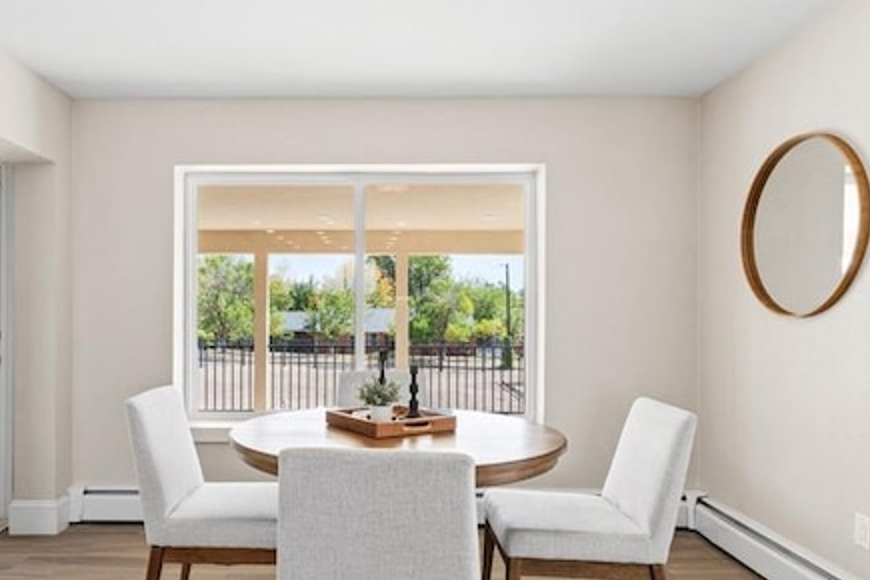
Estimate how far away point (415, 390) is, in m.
2.91
